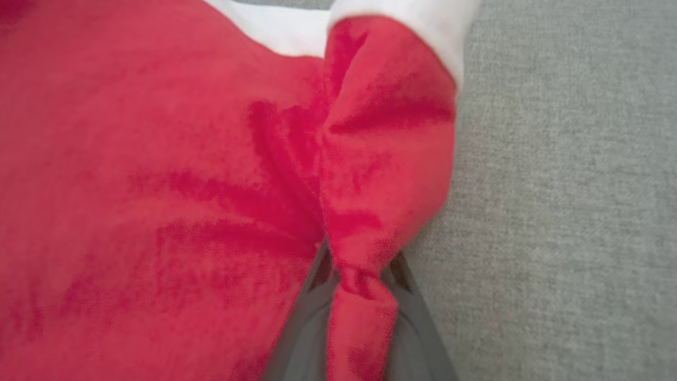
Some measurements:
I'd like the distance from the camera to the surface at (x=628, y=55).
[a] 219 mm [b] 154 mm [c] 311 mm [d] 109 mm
d
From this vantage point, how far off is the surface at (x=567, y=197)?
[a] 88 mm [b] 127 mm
a
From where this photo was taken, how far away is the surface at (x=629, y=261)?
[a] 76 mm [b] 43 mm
a
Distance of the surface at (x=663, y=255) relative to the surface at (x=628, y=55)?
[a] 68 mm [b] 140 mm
a
